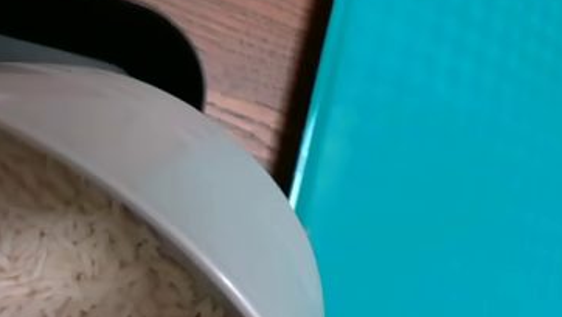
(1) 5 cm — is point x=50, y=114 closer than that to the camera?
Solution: No
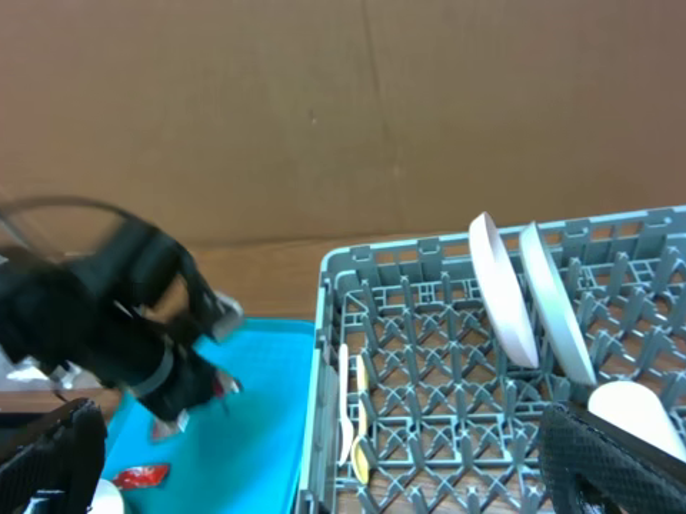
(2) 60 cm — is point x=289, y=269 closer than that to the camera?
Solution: No
